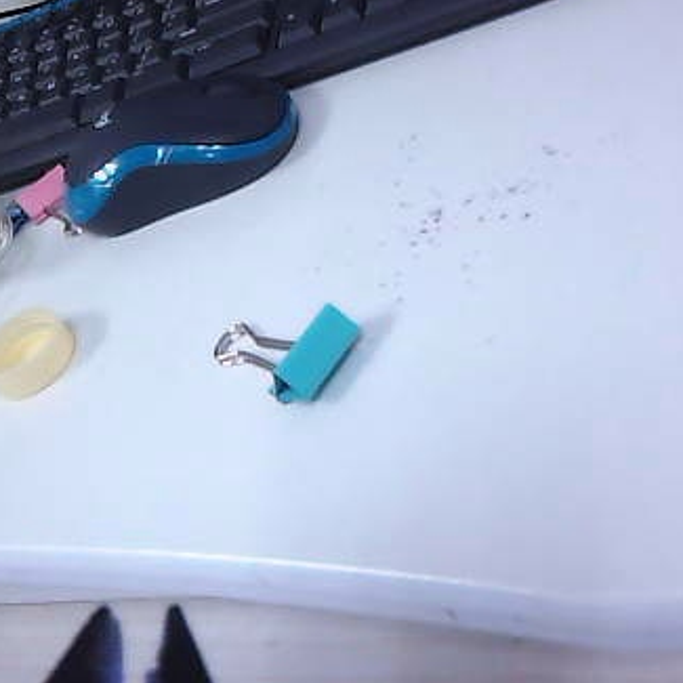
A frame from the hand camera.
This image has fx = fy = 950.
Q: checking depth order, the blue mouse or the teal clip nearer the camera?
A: the teal clip
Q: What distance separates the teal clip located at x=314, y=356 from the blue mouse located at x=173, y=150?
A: 12 centimeters
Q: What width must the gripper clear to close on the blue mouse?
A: 4 centimeters
